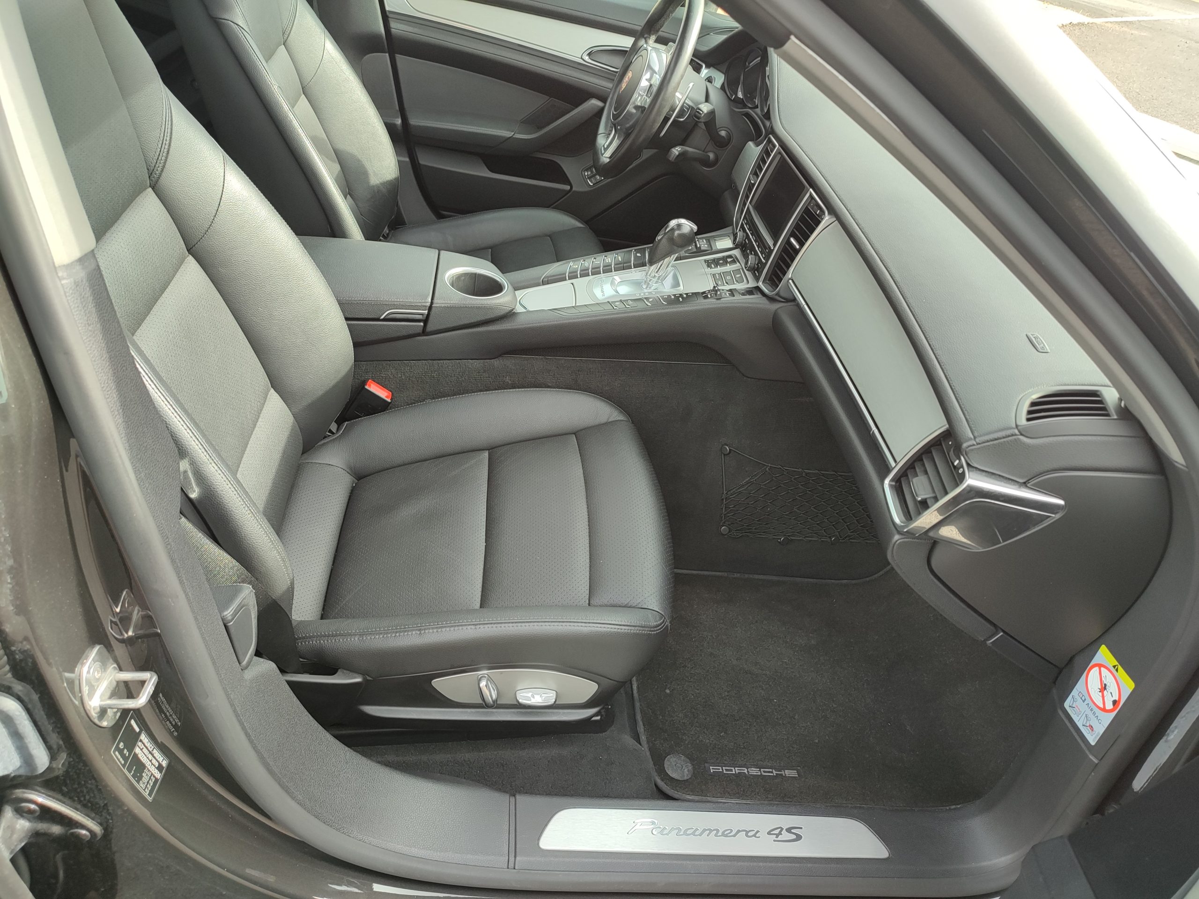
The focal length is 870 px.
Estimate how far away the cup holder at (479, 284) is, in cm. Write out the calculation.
Edges: (445, 279), (505, 286)
True size ~ 9.6 cm
Apparent size = sqrt((505 - 445)**2 + (286 - 279)**2) = 60 px
Depth = focal length * true size / apparent size = 870 * 9.6 / 60 = 139.2 cm
